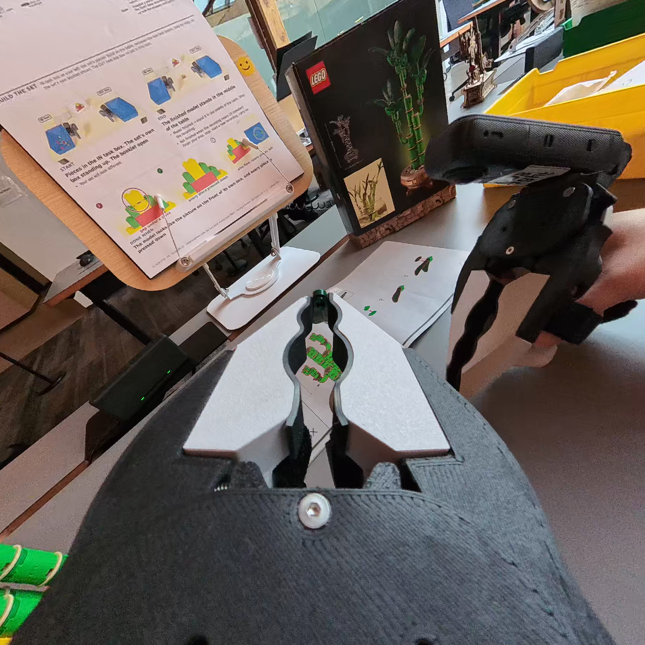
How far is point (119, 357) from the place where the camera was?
230.6 centimetres

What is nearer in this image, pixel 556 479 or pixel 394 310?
pixel 556 479

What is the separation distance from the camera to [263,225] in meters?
2.989

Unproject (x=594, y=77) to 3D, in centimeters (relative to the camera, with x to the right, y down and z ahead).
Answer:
(42.3, -38.1, 42.0)

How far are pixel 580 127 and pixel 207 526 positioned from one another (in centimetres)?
25.0

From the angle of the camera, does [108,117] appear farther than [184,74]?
No

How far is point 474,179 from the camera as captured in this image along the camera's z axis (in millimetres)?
180

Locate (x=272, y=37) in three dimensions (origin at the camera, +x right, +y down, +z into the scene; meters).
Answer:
(-0.442, -2.510, 2.380)

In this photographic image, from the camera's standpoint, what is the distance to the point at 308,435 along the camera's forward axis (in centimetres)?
26.7

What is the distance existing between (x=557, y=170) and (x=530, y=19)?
5.857 metres

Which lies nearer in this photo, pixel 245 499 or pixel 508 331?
pixel 245 499

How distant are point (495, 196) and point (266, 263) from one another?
17.32 inches

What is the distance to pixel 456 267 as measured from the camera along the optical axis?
1.161 ft

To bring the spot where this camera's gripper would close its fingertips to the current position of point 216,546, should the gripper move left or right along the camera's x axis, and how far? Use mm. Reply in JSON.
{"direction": "left", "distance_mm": 17}

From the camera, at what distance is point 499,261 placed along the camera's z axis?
204 mm

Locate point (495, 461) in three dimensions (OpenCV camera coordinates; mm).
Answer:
(39, 32, 62)

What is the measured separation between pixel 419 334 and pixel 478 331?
0.086m

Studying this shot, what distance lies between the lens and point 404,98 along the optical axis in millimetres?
377

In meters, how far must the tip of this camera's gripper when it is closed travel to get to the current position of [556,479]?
0.193

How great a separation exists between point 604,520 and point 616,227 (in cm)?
17.6

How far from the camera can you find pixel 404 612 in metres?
0.039

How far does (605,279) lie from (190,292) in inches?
117.09

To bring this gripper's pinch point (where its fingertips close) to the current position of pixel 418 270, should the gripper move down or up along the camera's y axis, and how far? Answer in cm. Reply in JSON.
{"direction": "up", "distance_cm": 5.9}

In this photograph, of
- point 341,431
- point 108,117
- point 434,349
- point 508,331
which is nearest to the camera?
point 341,431

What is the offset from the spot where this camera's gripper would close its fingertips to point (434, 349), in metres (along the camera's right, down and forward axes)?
(0.117, 0.042, 0.129)

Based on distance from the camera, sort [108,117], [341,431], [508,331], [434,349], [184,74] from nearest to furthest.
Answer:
[341,431] < [508,331] < [434,349] < [108,117] < [184,74]

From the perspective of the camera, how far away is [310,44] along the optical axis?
1462 mm
